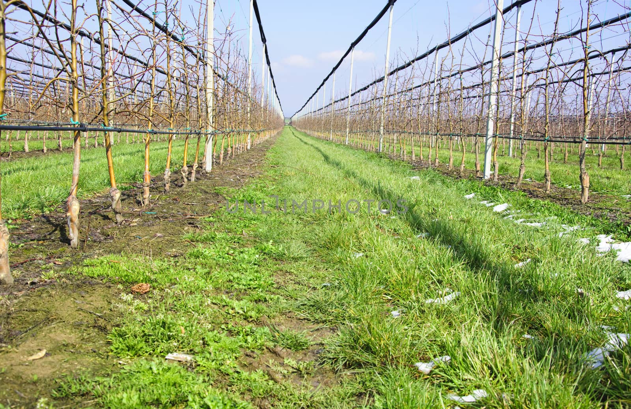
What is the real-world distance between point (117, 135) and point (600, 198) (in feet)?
71.0

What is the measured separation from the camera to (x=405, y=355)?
6.48ft

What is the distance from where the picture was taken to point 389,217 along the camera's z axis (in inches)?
193

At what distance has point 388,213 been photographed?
207 inches

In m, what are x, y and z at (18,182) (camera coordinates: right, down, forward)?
(-4.25, -0.31, 5.34)

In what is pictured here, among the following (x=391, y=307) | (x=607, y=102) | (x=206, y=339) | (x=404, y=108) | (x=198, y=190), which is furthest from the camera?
(x=404, y=108)

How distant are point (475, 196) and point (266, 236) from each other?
4465 mm

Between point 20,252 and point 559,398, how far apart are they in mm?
3725

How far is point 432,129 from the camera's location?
41.5 feet

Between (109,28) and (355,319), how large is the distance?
14.5ft

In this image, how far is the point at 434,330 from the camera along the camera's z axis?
7.02 ft

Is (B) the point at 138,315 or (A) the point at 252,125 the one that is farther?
(A) the point at 252,125

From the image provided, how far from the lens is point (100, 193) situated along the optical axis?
5.55 metres

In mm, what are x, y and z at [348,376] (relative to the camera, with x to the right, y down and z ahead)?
(168, 890, 1930)

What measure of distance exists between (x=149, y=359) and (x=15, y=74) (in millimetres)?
2401

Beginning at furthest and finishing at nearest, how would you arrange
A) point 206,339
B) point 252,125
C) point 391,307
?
point 252,125 → point 391,307 → point 206,339

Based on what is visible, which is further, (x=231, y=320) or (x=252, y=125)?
(x=252, y=125)

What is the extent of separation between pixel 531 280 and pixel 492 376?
1.28 metres

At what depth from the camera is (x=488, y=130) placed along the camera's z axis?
877 cm

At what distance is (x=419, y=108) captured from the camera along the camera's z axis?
1280cm

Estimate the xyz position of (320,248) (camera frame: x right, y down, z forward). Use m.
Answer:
(0.05, 0.45, 3.82)

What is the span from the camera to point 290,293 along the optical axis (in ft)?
9.16

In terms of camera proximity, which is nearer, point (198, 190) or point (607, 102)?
point (198, 190)
